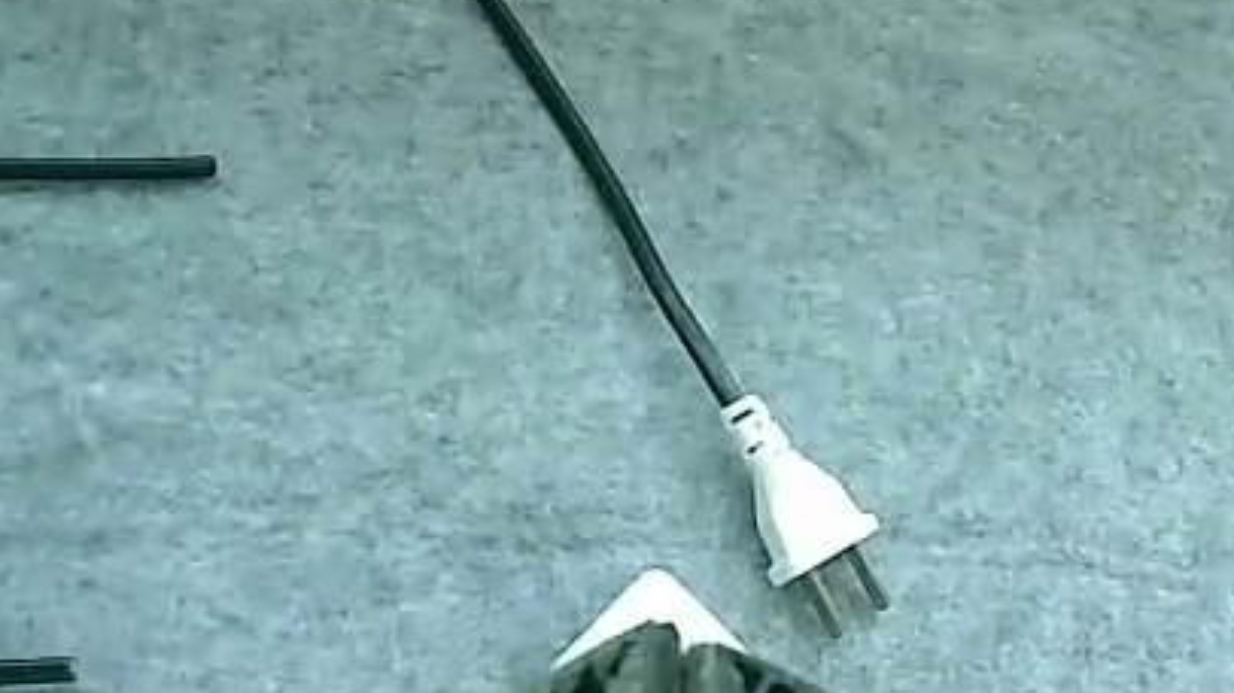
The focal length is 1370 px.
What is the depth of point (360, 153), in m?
0.30
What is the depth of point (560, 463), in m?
0.28
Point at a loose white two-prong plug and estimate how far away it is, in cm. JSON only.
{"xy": [800, 518], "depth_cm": 28.2}
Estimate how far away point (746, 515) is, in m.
0.29
